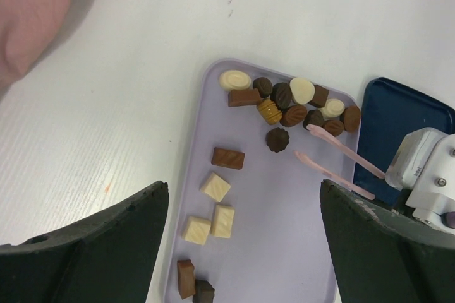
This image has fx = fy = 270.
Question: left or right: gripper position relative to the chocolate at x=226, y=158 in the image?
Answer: right

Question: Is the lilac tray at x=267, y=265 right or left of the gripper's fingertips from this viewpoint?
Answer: right

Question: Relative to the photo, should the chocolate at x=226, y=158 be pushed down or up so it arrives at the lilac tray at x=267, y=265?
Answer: down

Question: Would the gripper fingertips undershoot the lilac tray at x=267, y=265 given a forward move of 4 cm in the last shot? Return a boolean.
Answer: false

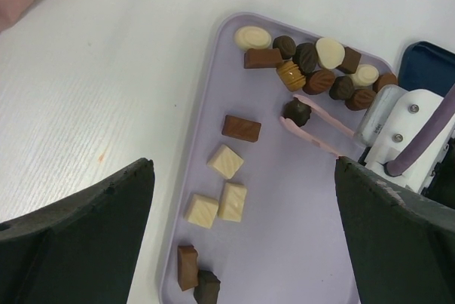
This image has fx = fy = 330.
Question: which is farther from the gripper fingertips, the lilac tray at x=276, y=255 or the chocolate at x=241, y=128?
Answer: lilac tray

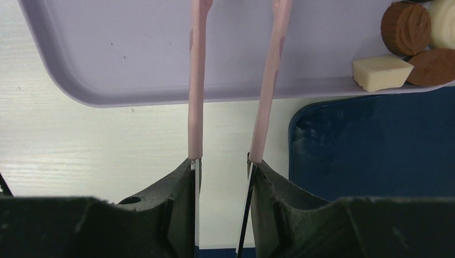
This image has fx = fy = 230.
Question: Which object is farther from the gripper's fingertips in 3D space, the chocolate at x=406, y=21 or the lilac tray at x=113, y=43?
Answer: chocolate

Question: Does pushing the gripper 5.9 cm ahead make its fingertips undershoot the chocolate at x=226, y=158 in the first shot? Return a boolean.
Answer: true

